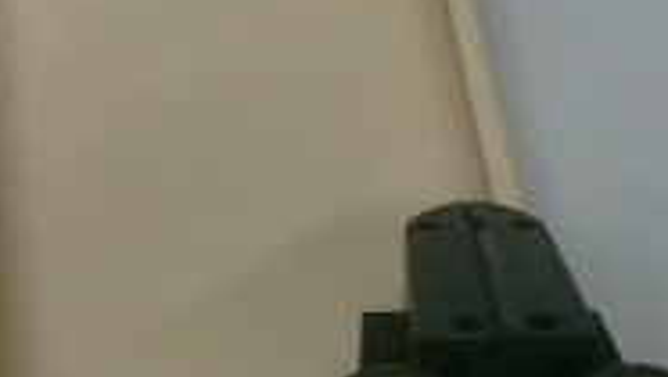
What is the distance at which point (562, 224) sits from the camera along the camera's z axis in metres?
0.113

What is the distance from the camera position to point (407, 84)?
12.2cm

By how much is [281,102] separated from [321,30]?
14 millimetres

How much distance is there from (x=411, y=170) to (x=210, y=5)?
0.050m

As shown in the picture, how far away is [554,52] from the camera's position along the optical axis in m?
0.122

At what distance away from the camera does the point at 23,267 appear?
4.78 inches

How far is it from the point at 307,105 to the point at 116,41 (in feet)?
0.111

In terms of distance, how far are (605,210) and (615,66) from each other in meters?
0.024

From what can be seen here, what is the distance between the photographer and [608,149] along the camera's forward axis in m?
0.116

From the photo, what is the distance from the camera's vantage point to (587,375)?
72 millimetres

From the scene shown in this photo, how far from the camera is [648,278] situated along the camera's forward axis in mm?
109

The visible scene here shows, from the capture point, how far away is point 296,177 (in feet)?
0.345

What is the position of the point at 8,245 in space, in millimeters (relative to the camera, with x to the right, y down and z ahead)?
(-49, 9, 123)

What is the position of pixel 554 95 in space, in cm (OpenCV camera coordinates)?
(3.5, -1.5, 12.0)

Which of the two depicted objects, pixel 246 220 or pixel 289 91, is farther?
pixel 289 91

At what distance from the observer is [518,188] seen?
0.359 ft

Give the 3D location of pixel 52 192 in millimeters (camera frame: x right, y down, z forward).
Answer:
(-43, 1, 125)

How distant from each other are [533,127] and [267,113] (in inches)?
1.65

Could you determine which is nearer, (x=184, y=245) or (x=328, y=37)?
(x=184, y=245)
